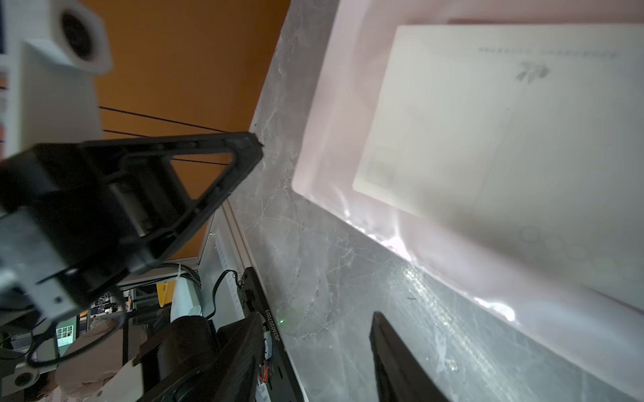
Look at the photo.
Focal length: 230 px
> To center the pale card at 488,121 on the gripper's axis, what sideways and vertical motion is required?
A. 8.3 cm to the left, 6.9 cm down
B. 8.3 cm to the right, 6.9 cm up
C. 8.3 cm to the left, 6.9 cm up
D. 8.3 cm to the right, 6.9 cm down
B
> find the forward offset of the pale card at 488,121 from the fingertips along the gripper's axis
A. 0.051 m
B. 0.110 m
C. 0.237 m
A
